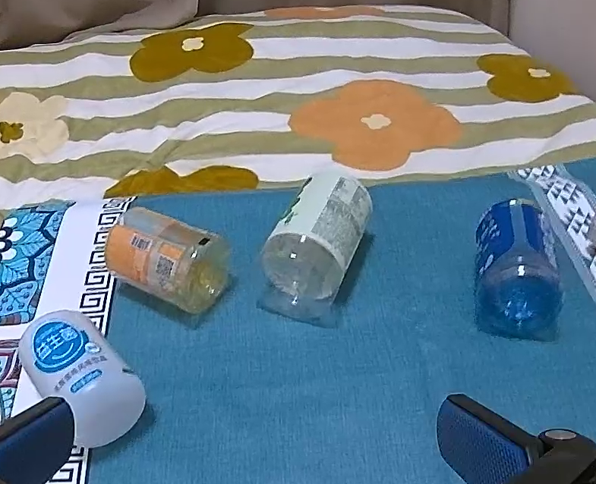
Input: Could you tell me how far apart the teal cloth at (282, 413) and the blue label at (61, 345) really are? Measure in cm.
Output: 15.0 cm
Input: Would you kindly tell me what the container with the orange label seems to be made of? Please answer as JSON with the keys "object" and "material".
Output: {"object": "container with the orange label", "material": "clear plastic"}
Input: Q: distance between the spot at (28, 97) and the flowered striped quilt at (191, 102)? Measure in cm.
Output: 38.9 cm
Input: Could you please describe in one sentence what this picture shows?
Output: Four labelled bottles or containers lie on a teal cloth with a patterned border, in front of a striped fabric with large flowers, while two dark gripper fingers show at the bottom edge.
